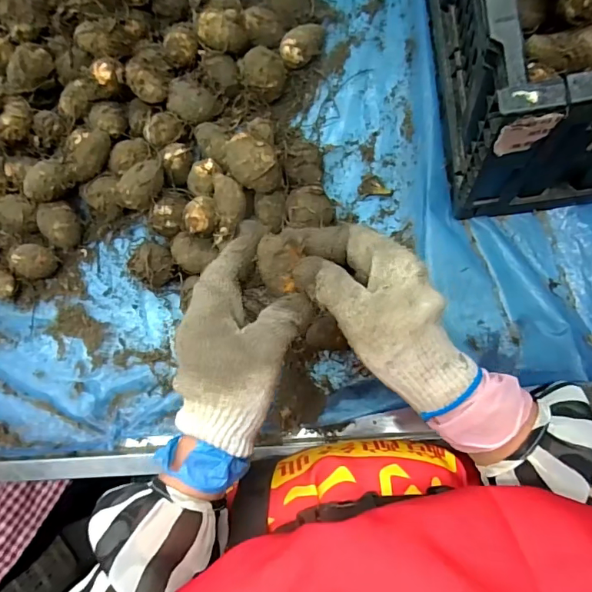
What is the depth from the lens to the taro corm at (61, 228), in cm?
48.0
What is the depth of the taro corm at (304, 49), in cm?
47.5
